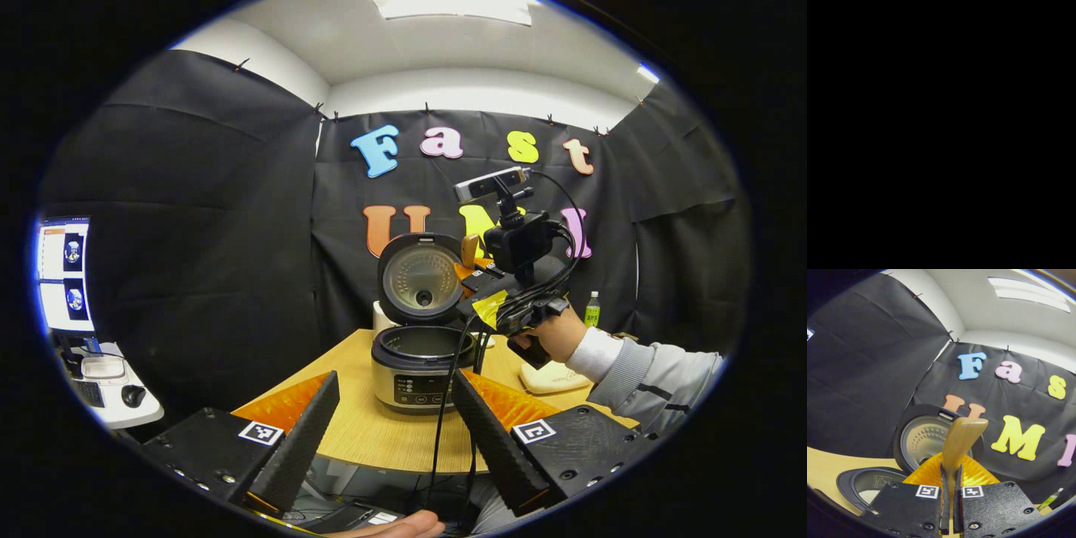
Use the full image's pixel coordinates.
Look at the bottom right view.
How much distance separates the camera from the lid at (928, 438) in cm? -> 31 centimetres
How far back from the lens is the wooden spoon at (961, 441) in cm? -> 10 centimetres
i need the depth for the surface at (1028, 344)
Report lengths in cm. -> 129 centimetres
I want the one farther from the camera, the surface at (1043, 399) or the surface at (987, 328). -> The surface at (987, 328)
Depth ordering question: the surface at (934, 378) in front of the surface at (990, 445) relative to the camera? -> No
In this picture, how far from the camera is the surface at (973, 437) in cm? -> 10 centimetres
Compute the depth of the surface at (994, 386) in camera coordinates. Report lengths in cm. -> 98 centimetres
